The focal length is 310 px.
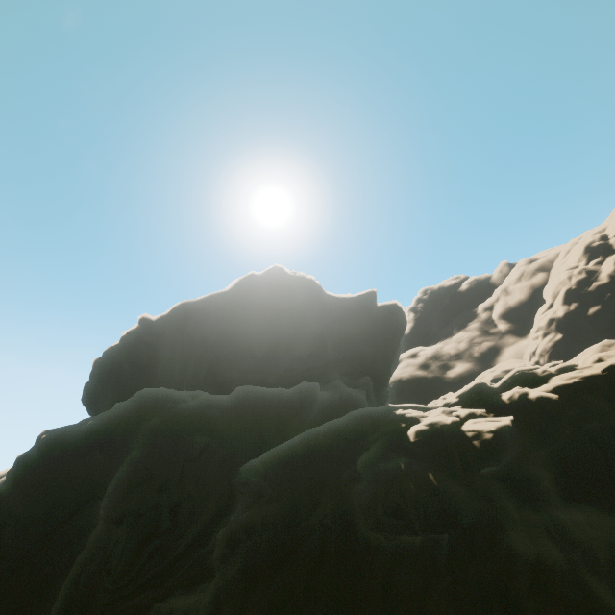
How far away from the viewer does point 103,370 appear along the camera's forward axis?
144 feet

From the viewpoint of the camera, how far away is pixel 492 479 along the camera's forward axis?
12.8m

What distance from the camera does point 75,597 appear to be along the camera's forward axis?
14.4 meters

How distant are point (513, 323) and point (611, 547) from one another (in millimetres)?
74030

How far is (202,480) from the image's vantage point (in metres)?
17.3

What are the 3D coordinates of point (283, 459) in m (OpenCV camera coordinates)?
(-1.20, 7.79, 15.73)

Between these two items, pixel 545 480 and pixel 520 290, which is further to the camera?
pixel 520 290

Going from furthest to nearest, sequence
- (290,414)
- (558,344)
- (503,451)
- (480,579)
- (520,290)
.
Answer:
(520,290) > (558,344) > (290,414) > (503,451) > (480,579)

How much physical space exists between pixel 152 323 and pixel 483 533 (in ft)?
145

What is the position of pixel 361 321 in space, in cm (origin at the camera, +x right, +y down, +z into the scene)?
(848, 217, 4800)

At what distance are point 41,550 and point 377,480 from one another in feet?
59.1

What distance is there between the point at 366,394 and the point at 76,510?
28334 mm

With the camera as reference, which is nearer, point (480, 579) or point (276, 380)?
point (480, 579)

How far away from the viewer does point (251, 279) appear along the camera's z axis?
43.5 metres

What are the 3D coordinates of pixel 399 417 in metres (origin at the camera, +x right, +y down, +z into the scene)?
(4.80, 5.75, 16.08)

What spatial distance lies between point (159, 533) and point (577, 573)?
16920mm

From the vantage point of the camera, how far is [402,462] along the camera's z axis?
13047mm

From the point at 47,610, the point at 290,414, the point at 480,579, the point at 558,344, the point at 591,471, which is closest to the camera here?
the point at 480,579

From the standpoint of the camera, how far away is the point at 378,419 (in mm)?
16672

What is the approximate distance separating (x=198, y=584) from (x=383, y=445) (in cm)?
1272

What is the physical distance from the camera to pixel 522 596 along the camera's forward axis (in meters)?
9.24

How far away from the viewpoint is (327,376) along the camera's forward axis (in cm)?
3709
